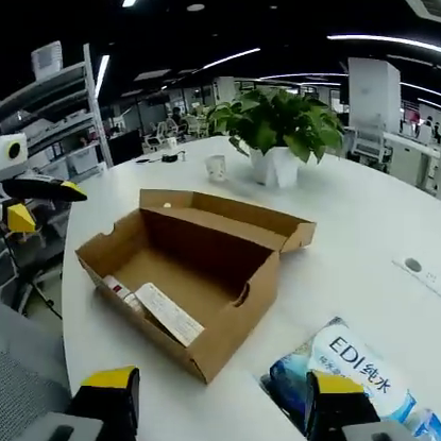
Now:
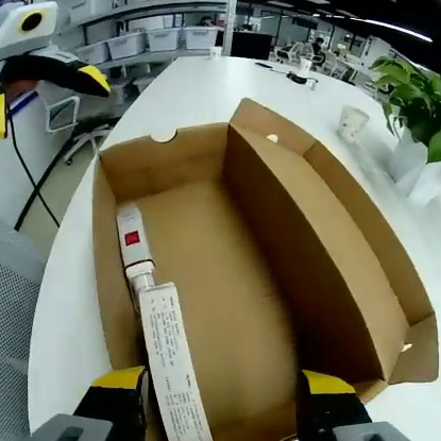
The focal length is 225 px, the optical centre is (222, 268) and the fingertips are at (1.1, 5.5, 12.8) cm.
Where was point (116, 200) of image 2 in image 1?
[100, 276]
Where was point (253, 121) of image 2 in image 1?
[152, 200]
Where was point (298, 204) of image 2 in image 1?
[200, 224]
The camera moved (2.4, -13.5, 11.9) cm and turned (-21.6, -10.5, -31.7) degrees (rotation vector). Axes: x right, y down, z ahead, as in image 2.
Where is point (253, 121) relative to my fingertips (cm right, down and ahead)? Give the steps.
Same point in image 1: (152, 200)
Lens distortion: too large to triangulate
Depth ≈ 23.0 cm
Right of the camera ≈ 3.8 cm
Down from the camera ≈ -18.0 cm
Offset = (right, down, depth) - fingertips = (3.8, -18.0, 23.0) - (1.1, 5.5, 12.8) = (2.7, -23.5, 10.2) cm
Would the fingertips close on that exact spot? no
